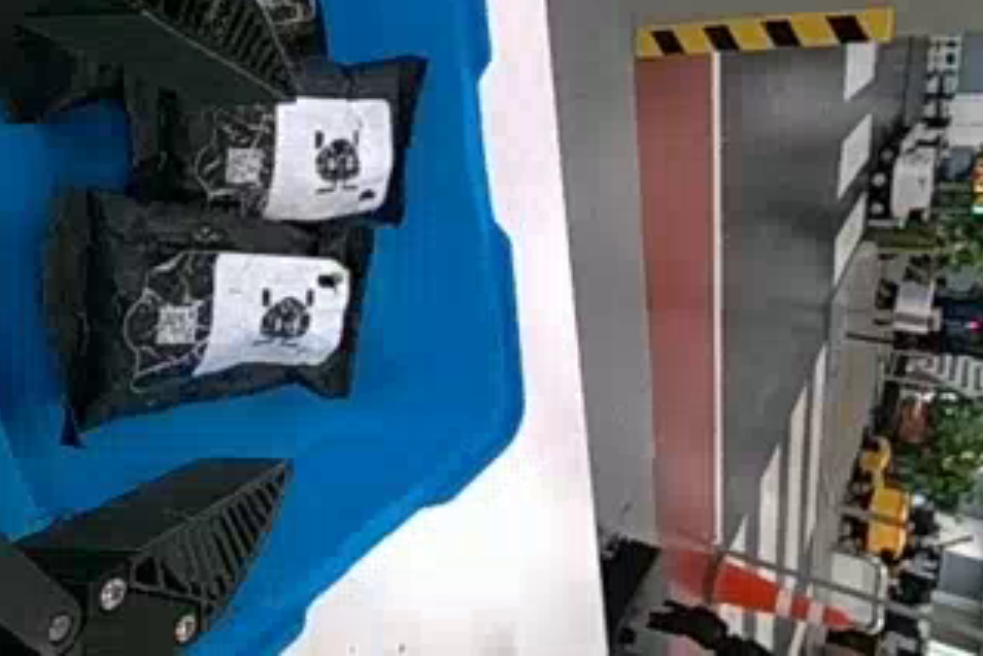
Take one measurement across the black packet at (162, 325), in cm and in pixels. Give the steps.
Real size ≈ 12.9 cm
Edges: (49, 310), (352, 350)
Size in the image = √((352 − 49)² + (350 − 310)²) = 306 px
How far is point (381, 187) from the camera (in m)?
0.338
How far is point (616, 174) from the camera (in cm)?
235.1
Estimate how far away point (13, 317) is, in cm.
23.2
